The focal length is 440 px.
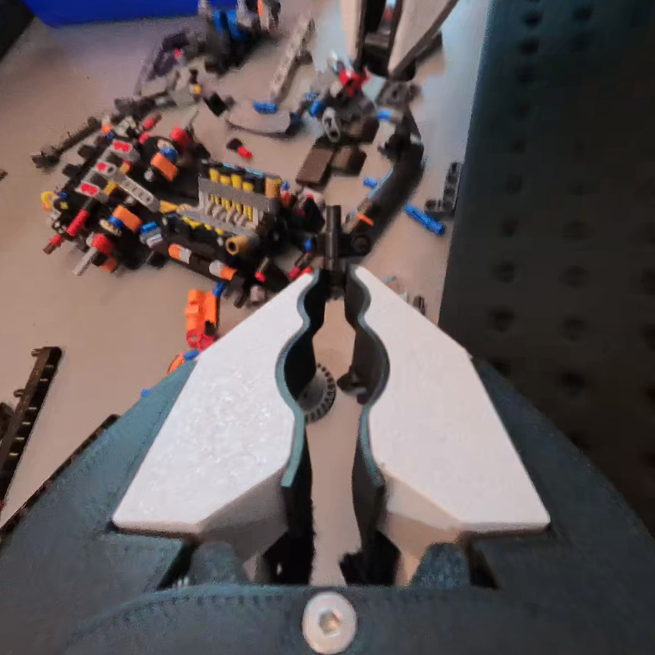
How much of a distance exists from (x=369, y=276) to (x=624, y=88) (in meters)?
0.17

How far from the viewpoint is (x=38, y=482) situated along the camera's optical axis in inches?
8.74

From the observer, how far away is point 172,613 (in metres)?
0.05

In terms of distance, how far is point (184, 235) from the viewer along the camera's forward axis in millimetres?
220

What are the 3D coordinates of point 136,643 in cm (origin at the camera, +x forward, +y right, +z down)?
(4.9, -2.1, 3.4)

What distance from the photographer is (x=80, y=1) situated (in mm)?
412

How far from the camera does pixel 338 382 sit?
19.2cm

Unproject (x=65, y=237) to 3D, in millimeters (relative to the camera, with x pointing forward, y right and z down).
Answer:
(263, -158, -55)

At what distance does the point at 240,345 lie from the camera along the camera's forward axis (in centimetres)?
9.9

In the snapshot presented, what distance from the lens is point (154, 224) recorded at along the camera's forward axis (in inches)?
9.72

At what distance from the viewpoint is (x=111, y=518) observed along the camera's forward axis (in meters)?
0.07

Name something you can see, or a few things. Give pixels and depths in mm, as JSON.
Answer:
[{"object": "long black beam", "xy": [12, 447], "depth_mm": 227}, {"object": "curved black tube", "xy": [399, 176], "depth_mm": 224}, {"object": "half-built model", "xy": [173, 215], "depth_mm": 227}, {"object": "small black connector", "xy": [335, 241], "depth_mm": 139}]
